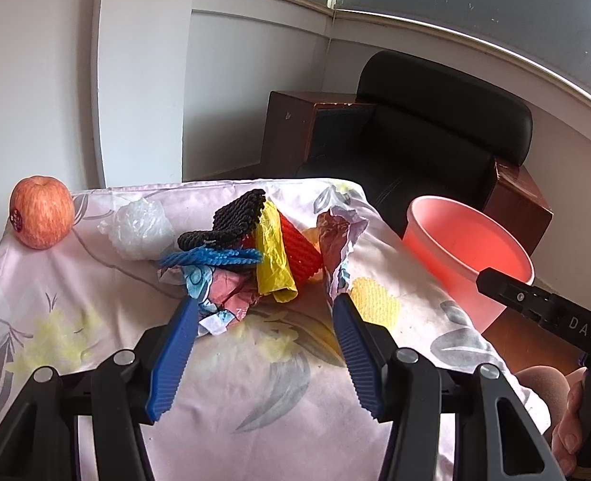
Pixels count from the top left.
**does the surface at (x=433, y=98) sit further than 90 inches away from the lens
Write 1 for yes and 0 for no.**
0

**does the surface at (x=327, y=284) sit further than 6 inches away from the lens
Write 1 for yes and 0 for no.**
1

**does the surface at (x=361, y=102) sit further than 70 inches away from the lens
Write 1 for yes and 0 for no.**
0

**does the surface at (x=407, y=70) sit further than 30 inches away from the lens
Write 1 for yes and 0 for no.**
1

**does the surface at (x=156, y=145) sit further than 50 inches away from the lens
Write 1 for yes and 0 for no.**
0

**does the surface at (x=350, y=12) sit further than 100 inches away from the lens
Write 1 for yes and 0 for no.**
0

